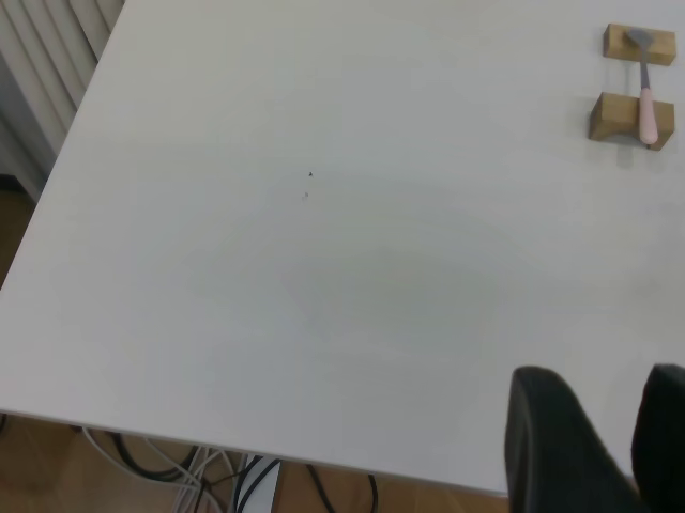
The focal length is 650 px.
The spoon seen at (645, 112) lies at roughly 54.0 cm from the camera.
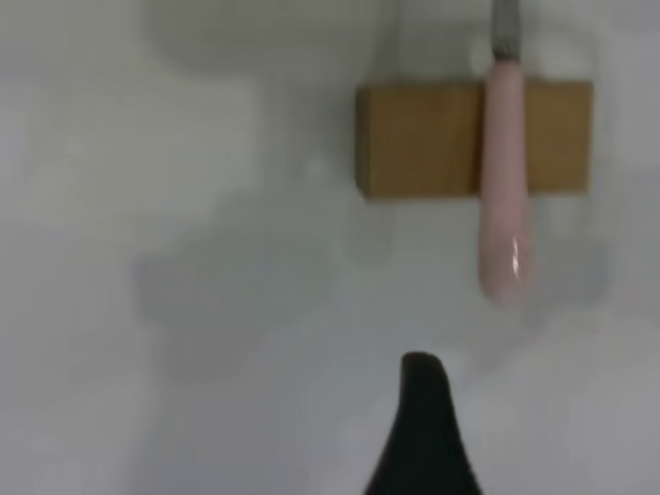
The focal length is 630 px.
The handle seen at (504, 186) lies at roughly 17.0 cm from the camera.
